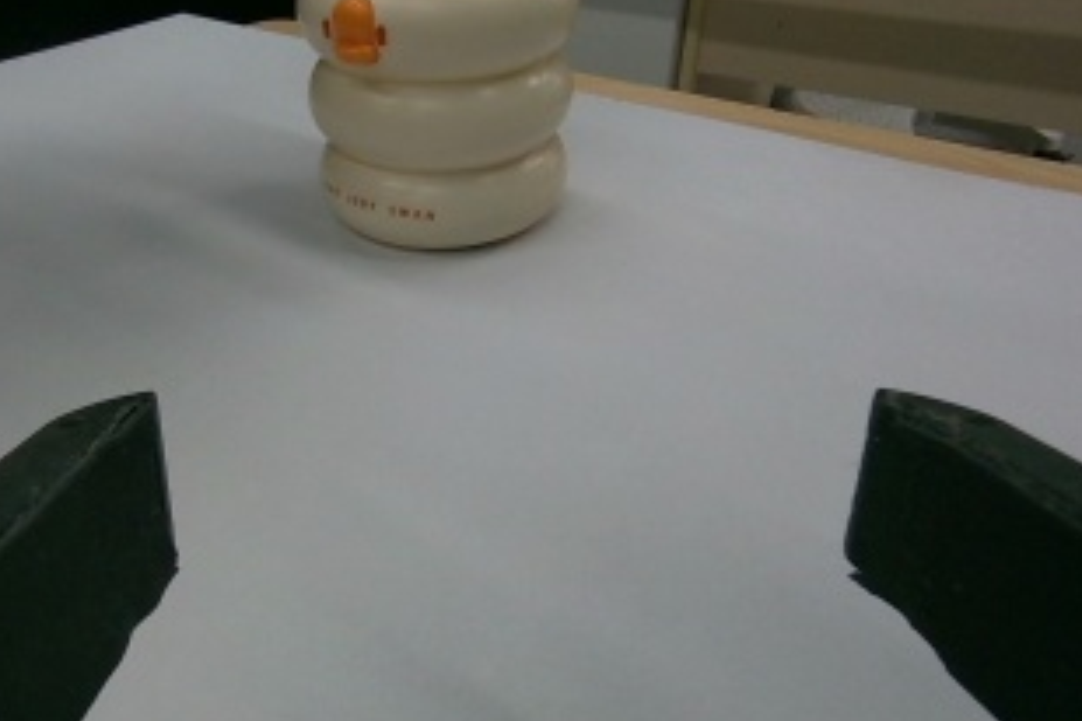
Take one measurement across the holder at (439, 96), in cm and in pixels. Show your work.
Physical span ≈ 9.7 cm
Edges: (309, 101), (569, 101)
Apparent span = 569 - 309 = 260 px
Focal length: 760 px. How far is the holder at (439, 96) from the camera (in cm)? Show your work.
Distance from the camera = focal length · physical span / apparent span = 760 · 9.7 / 260 = 28.4 cm
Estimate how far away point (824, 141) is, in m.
0.42
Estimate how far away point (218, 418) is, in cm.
22.7
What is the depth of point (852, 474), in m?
0.20
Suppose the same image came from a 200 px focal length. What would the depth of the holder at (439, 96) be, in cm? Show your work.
Distance from the camera = focal length · physical span / apparent span = 200 · 9.7 / 260 = 7.5 cm
